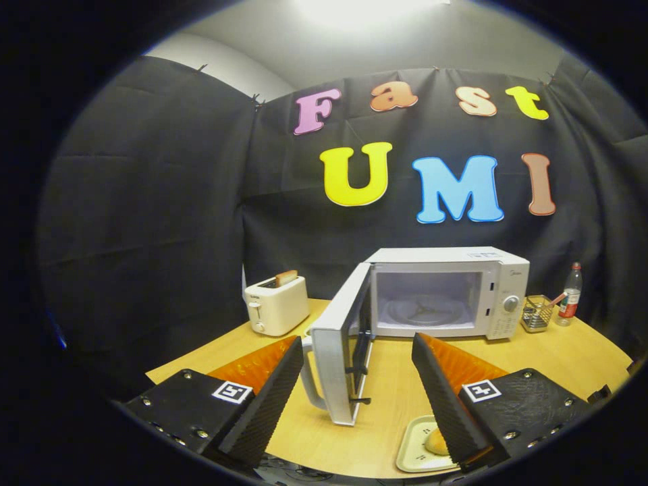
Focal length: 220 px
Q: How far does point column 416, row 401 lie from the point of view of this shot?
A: ~26.3 centimetres.
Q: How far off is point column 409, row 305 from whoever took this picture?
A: ~60.7 centimetres.
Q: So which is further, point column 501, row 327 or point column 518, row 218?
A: Point column 518, row 218.
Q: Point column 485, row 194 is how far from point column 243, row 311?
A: ~119.0 centimetres.
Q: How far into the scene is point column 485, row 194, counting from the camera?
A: ~63.8 centimetres.
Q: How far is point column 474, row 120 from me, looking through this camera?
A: ~61.8 centimetres.
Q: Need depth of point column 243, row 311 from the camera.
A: ~96.9 centimetres.
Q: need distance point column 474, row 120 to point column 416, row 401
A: ~108.4 centimetres.
